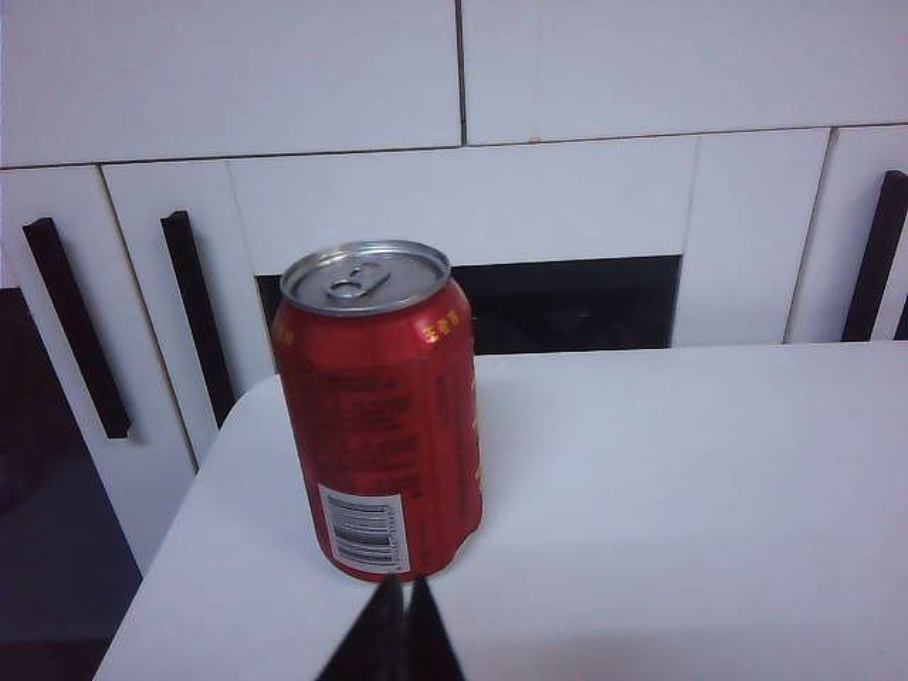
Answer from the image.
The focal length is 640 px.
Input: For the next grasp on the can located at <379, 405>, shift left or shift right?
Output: left
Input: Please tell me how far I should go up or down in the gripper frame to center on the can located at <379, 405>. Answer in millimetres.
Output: down by 36 mm
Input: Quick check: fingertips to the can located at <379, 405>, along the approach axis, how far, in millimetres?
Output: 91 mm
